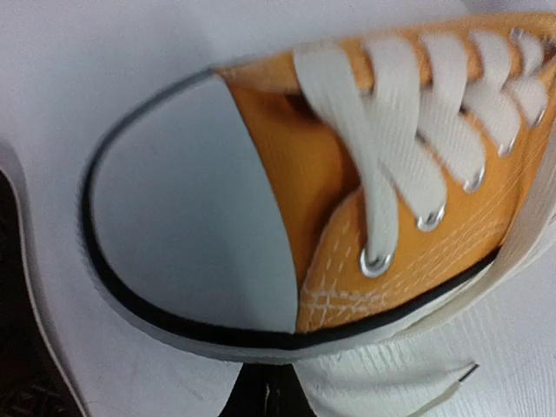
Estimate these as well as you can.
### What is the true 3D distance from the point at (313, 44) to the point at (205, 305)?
0.141m

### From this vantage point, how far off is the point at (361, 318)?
0.097m

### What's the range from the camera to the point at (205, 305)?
0.134m

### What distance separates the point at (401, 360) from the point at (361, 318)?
0.057m

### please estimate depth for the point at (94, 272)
0.138m

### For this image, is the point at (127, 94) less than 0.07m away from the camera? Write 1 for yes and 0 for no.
0

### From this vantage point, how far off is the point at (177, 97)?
0.139m

